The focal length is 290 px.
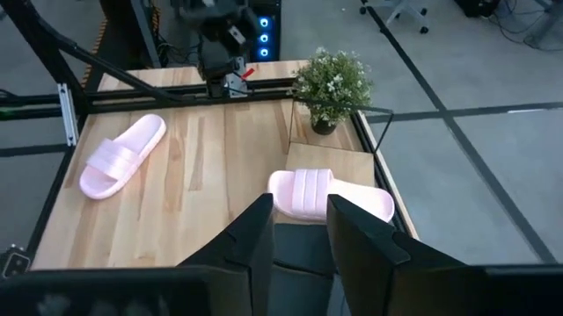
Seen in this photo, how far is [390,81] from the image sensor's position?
92.14 inches

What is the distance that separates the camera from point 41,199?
0.646 meters

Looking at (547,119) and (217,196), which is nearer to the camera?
(217,196)

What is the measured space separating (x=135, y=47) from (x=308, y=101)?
2.050 metres

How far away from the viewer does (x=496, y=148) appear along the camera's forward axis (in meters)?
1.925

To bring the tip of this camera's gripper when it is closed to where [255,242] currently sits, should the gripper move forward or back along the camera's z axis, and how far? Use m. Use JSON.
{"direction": "back", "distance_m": 0.041}

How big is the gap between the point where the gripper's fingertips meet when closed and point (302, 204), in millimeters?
435

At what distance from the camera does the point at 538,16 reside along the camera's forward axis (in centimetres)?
295.2

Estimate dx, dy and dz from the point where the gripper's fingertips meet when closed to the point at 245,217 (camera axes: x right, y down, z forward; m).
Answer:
(-0.020, -0.001, -0.025)

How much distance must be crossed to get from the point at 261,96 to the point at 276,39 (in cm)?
143.0

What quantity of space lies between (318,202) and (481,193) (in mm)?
1637

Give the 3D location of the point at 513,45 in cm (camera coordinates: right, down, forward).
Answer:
(226.6, -107.3, 274.3)

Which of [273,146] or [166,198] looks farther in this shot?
[273,146]

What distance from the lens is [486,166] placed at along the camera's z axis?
1.829 m

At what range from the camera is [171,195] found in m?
0.642

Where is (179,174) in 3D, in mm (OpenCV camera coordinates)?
(-237, 43, 676)

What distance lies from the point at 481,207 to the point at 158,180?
1.761 meters

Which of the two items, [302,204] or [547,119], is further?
[547,119]

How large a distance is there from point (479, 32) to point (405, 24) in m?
0.749

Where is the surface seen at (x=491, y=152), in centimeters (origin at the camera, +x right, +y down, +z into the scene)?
(142.4, -2.4, 190.6)

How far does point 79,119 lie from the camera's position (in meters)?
0.761

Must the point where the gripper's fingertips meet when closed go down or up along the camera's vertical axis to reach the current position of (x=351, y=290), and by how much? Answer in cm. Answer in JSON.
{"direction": "down", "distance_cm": 2.0}

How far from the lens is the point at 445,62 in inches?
99.87

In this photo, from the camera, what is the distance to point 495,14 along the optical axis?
3082 mm

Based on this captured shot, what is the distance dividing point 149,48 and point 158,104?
1190 mm

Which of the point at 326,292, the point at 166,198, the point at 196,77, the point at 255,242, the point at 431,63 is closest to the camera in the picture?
the point at 255,242

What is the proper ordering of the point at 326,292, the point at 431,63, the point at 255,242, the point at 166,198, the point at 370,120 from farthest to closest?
the point at 431,63, the point at 370,120, the point at 166,198, the point at 326,292, the point at 255,242
